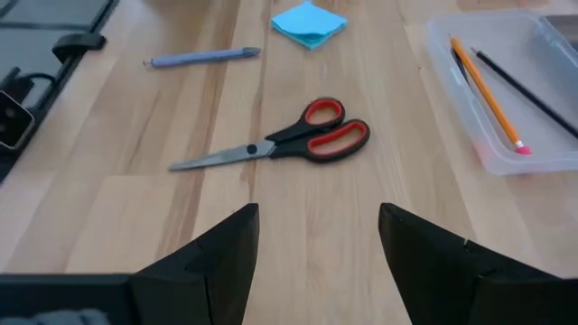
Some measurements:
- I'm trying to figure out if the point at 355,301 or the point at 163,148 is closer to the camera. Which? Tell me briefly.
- The point at 355,301, it seems.
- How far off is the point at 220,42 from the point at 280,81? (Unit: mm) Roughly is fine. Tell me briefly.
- Best guess: 108 mm.
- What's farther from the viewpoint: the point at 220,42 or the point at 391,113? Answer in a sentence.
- The point at 220,42 is further.
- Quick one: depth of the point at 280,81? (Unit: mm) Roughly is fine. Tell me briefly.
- 341 mm or so.
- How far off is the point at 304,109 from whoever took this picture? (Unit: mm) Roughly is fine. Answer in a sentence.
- It's 305 mm away.
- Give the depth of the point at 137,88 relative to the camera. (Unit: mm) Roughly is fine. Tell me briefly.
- Approximately 334 mm.
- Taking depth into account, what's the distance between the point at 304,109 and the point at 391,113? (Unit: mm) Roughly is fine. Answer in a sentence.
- My estimate is 95 mm.
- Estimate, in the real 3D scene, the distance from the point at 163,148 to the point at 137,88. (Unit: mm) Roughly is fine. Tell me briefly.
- Straight line: 99 mm.
